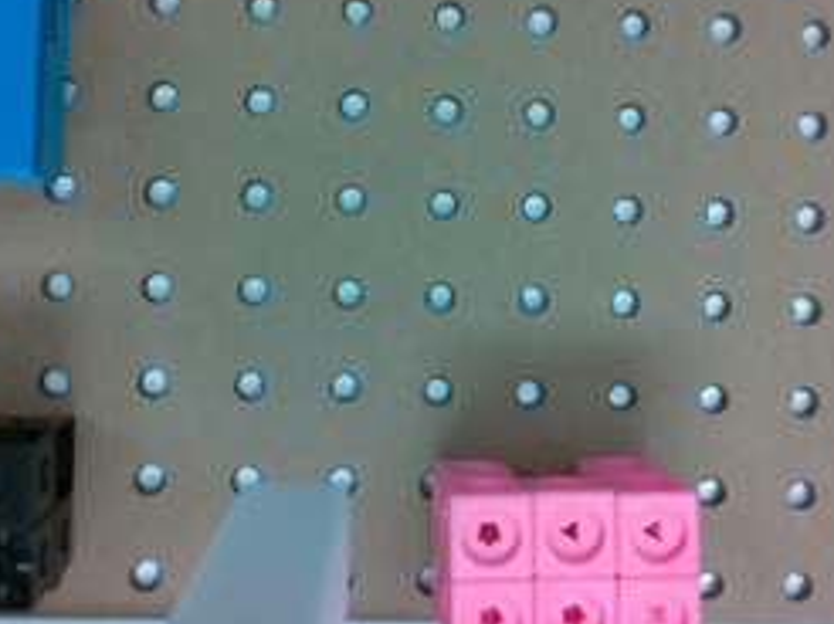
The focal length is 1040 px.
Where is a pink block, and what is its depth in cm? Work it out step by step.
Pixel: (574, 608)
Edges: (537, 615), (615, 615)
Size in the image = 615 − 537 = 78 px
Real size ≈ 1.8 cm
Depth = focal length × real size / size in the image = 1040 × 1.8 / 78 = 24.0 cm
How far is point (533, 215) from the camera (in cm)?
28.6
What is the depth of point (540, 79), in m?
0.283
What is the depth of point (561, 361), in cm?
28.3
